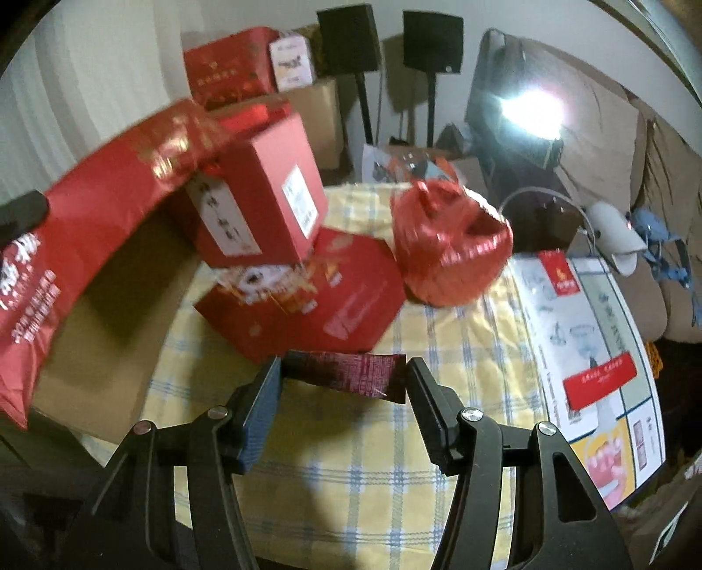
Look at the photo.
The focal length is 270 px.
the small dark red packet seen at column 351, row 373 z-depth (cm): 11.6
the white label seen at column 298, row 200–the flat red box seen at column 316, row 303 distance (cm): 9.4
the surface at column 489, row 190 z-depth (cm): 62.1
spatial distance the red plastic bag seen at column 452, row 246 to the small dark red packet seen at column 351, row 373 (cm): 11.1
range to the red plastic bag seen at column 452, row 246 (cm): 17.0
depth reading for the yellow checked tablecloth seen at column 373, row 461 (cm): 15.9
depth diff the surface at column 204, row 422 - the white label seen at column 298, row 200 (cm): -16.1
